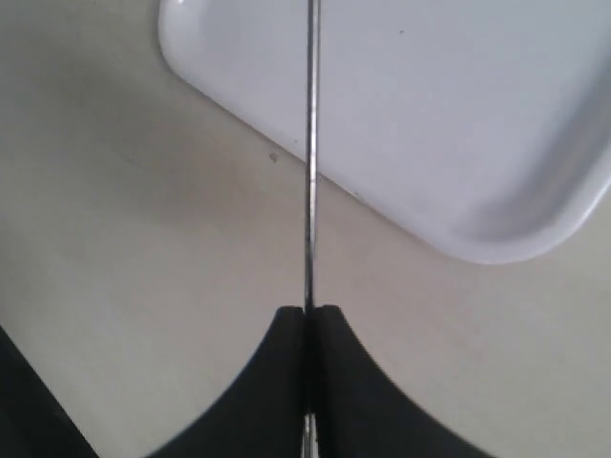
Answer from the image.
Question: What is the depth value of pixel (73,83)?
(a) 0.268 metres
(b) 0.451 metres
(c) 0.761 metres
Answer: a

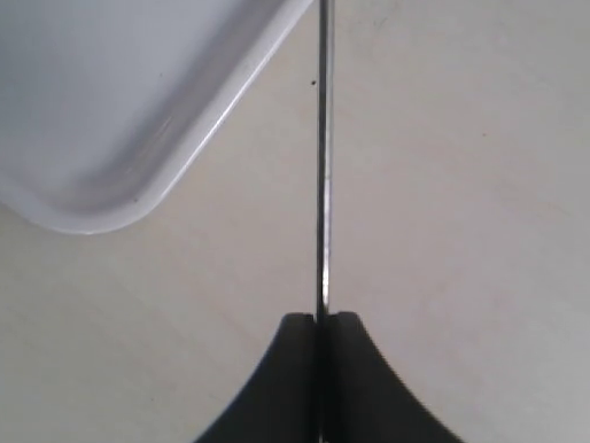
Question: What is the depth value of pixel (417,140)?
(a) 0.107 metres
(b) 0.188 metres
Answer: b

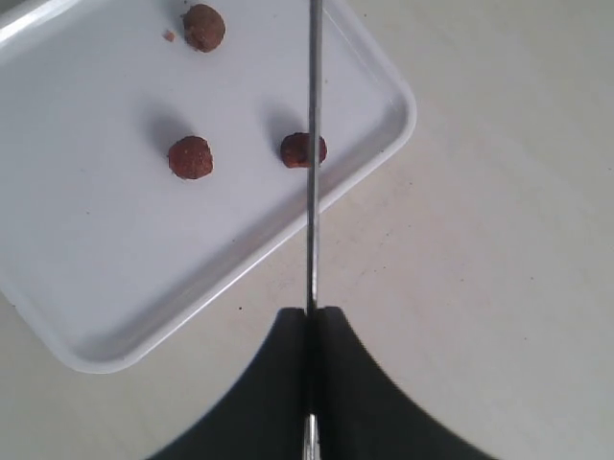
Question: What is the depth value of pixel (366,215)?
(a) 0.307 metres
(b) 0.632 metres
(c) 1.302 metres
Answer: a

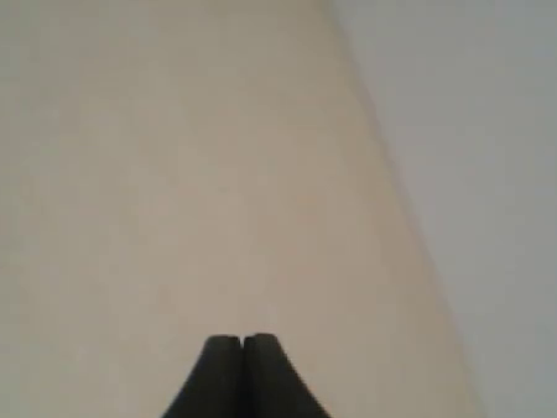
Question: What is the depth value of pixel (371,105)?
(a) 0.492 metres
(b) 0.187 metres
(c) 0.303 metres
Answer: a

